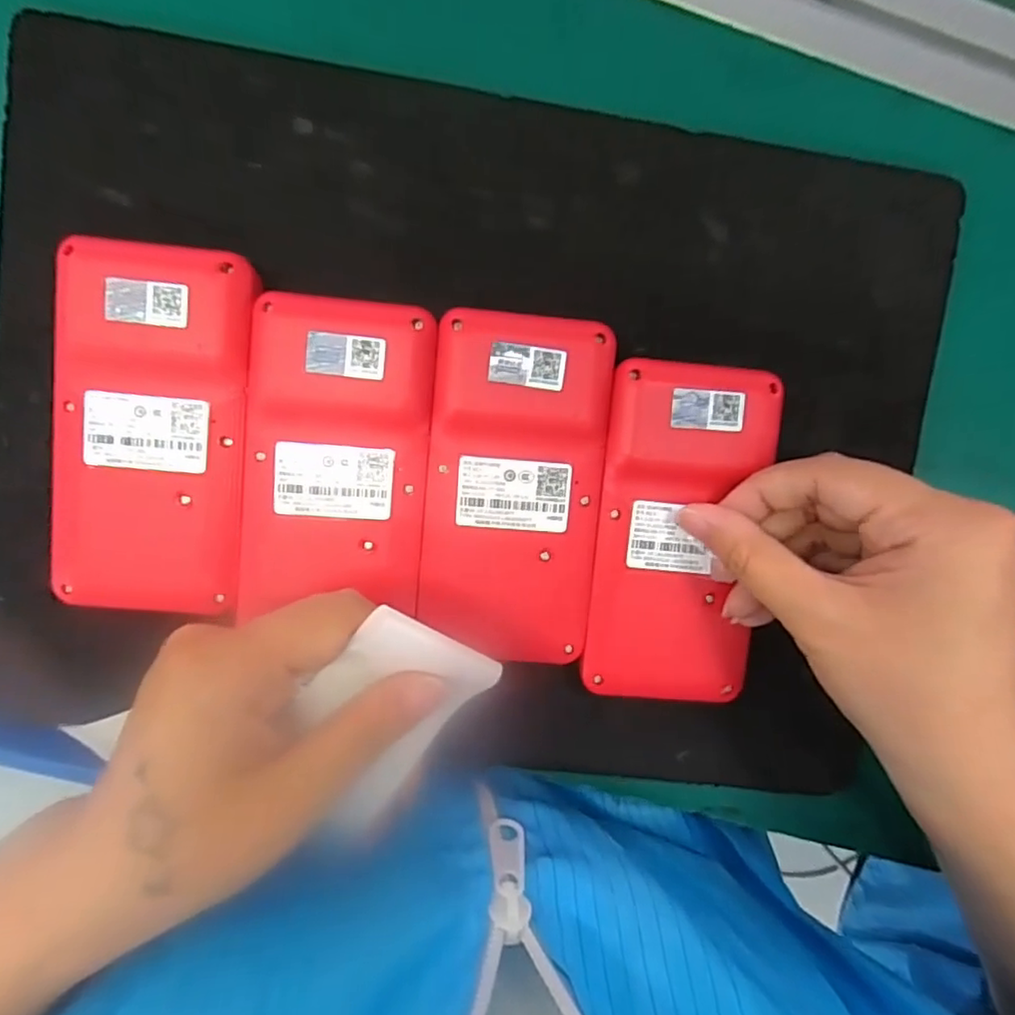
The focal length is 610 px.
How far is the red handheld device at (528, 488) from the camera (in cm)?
21.4
